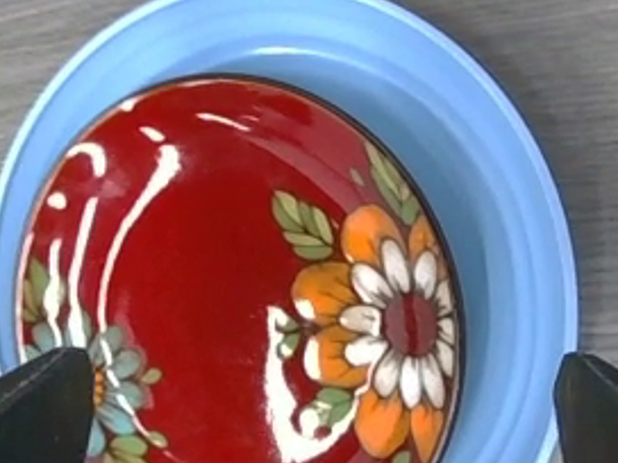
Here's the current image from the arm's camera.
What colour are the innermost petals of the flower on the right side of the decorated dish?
The innermost petals are white.

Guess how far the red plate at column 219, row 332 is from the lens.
27.9 cm

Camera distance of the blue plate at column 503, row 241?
23.6 cm

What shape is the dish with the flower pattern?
Round

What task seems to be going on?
Stacking or unstacking dishes

